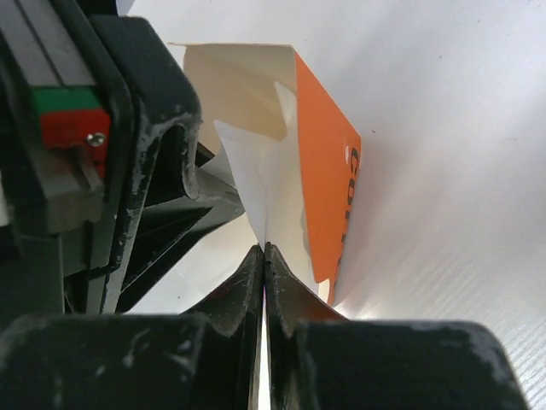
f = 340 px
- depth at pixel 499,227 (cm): 19.6
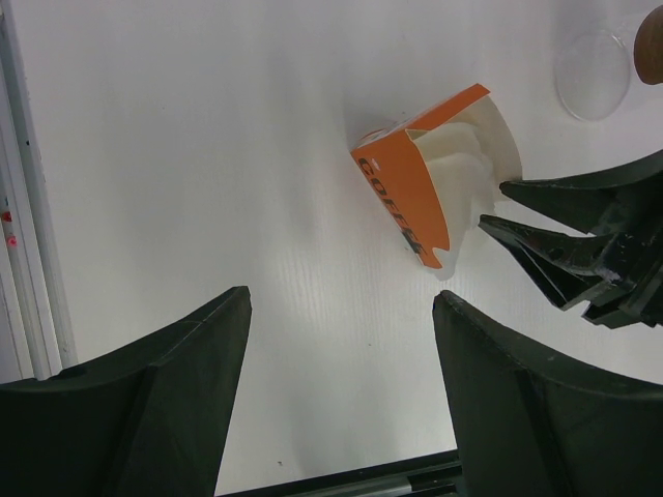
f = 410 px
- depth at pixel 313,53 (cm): 33.5
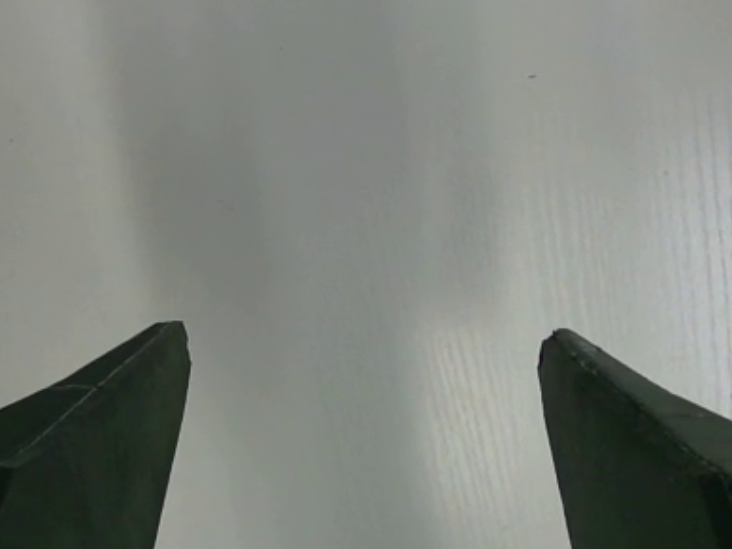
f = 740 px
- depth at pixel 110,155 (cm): 28.0
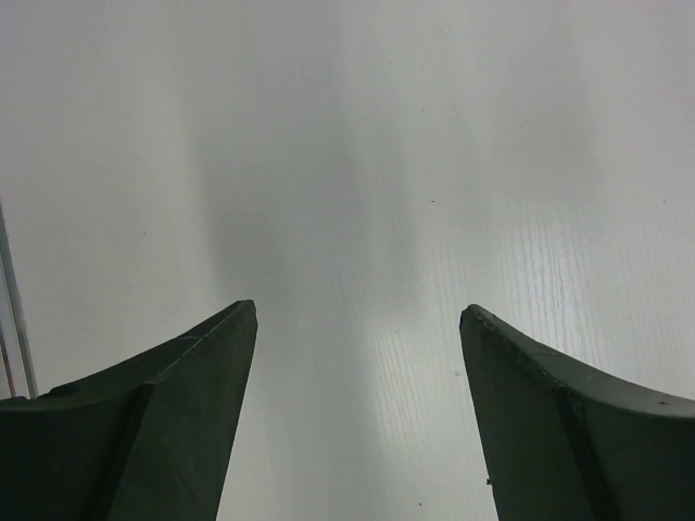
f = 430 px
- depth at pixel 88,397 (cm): 6.9
